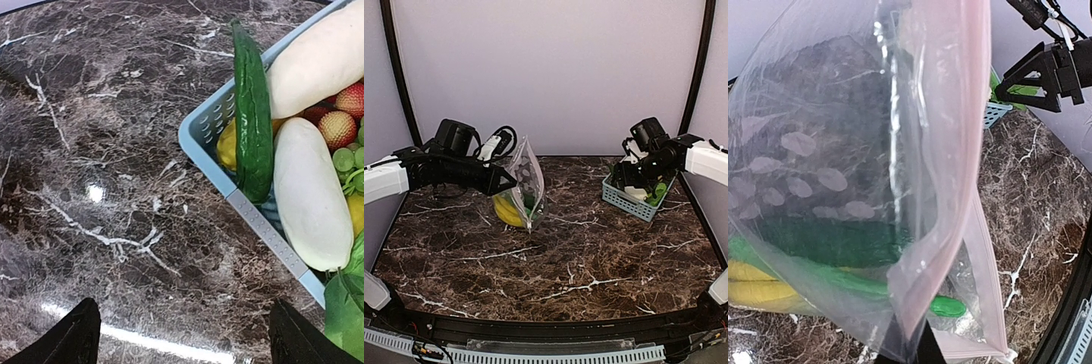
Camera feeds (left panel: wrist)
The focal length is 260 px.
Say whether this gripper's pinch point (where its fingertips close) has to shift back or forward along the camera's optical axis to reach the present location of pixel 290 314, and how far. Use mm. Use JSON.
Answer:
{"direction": "back", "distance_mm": 17}

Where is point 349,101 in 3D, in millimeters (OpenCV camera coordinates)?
(148, -71, 190)

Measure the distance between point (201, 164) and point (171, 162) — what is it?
0.10m

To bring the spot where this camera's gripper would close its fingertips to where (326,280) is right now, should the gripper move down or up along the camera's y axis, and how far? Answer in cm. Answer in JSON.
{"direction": "down", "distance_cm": 2.2}

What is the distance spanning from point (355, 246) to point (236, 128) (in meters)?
0.13

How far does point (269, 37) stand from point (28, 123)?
0.34m

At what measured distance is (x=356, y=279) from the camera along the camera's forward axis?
14.2 centimetres

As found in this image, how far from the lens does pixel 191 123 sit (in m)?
0.19

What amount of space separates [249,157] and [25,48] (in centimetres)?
41.3

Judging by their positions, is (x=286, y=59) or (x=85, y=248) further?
(x=85, y=248)

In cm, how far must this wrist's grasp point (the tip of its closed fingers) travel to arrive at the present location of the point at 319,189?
12.6

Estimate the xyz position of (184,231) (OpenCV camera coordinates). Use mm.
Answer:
(3, 51, 263)

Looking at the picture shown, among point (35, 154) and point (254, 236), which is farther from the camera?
point (35, 154)

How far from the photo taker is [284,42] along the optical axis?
192 mm

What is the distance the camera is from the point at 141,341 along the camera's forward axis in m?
0.25

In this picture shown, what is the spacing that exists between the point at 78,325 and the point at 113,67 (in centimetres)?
31.3

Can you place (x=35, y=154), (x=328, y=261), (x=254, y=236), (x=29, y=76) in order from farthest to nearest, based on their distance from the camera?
(x=29, y=76) → (x=35, y=154) → (x=254, y=236) → (x=328, y=261)

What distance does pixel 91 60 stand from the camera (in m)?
0.32

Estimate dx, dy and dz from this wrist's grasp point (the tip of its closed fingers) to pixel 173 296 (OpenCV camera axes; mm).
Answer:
(-10, 68, 160)

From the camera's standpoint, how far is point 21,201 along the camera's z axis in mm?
300

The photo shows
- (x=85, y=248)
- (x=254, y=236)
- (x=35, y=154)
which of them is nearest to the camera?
(x=254, y=236)

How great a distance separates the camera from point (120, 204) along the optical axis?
10.95 inches

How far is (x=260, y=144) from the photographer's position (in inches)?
7.29

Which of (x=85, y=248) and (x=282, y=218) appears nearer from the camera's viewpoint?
(x=282, y=218)

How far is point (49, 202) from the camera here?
0.29 meters

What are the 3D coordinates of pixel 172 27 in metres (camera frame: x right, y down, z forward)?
(-0.013, -0.207, 0.307)

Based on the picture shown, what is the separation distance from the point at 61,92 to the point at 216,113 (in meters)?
0.23
